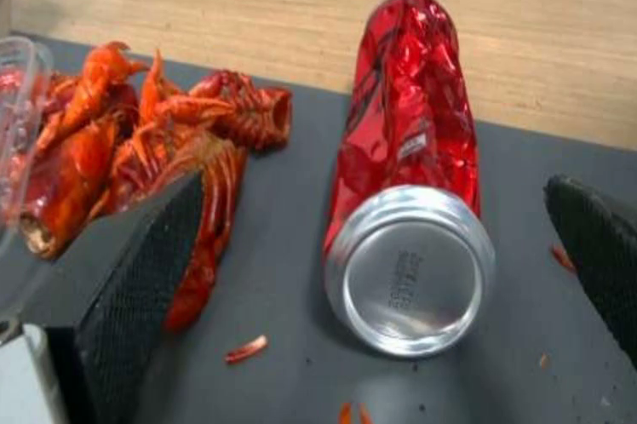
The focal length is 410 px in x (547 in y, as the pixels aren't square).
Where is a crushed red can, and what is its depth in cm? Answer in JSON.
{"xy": [406, 246], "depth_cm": 12.1}
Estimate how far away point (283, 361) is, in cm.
15.4
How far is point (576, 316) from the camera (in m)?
0.159
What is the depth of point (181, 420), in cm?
14.1
